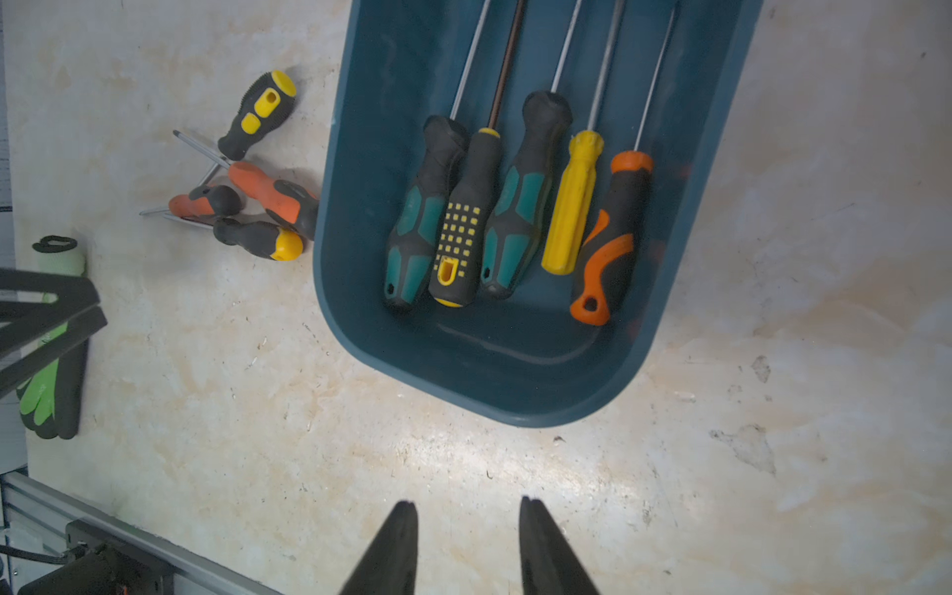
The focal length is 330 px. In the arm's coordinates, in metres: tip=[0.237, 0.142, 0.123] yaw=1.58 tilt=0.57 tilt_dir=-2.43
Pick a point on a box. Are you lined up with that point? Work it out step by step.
Box: pixel (334, 232)
Spot straight below the gripper: (543, 397)
Gap right in the picture ≈ -0.100 m
Gap up in the picture ≈ 0.088 m
Picture right, in the arm's axes = (cos(yaw), sin(yaw)) = (cos(1.58), sin(1.58)) = (-0.009, 1.000)
Picture up, in the arm's axes = (-sin(yaw), cos(yaw)) = (-1.000, -0.009)
Move = gap right × picture right + gap up × picture up = -0.100 × (-0.009, 1.000) + 0.088 × (-1.000, -0.009) = (-0.087, -0.101) m
Target = tip + move = (0.237, 0.142) + (-0.087, -0.101) = (0.150, 0.041) m
Length of the move = √((-0.087)² + (-0.101)²) = 0.133 m
Lined up (within 0.02 m)? 0.133 ≥ 0.02, so no
